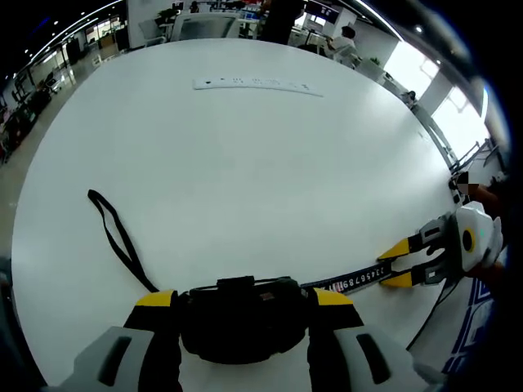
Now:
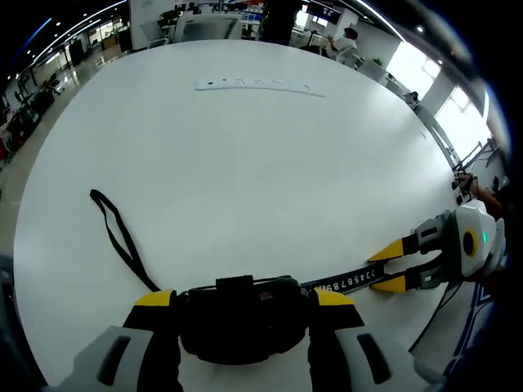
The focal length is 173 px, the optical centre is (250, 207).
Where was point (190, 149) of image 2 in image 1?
[188, 149]
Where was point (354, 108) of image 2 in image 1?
[352, 107]
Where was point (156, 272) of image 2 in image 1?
[155, 273]
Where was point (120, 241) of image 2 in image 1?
[119, 243]
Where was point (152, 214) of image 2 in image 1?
[150, 214]
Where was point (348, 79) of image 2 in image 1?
[346, 79]
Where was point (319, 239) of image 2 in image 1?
[318, 239]
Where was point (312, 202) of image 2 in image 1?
[311, 202]
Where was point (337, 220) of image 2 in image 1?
[335, 220]
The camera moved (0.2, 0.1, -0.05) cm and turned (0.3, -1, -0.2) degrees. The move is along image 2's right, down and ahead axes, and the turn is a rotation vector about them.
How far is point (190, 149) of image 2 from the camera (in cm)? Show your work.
Match in image 1: (188, 149)
Lens distortion: too large to triangulate
Estimated depth: about 20.5 cm
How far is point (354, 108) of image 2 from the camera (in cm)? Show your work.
Match in image 1: (352, 107)
Lens distortion: too large to triangulate
Estimated depth: about 32.4 cm
